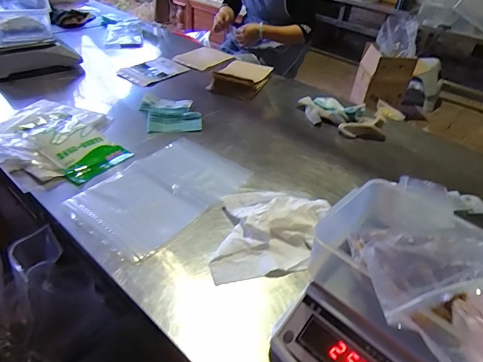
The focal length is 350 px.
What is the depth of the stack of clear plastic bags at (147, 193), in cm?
80.6
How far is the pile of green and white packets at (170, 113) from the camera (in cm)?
107.8
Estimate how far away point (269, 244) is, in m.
0.69
